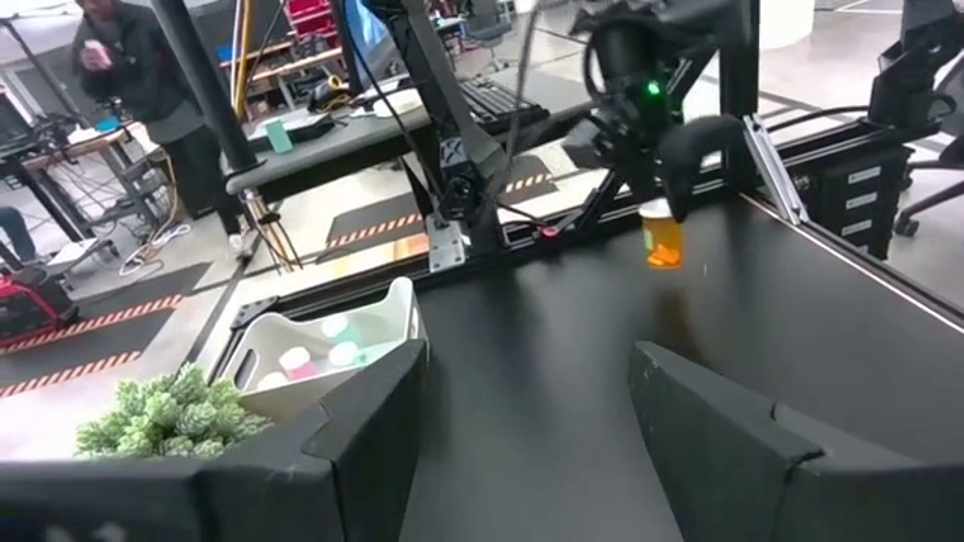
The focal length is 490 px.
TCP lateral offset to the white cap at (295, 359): 20.7 centimetres left
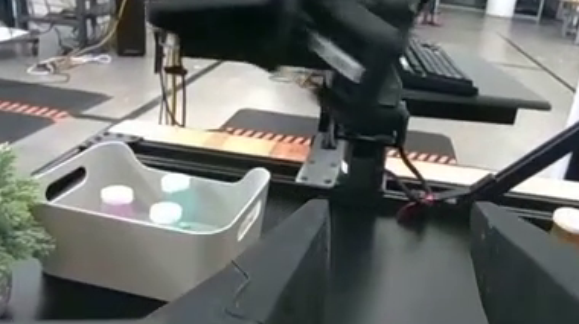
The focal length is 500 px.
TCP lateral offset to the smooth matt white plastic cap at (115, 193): 23.9 centimetres left
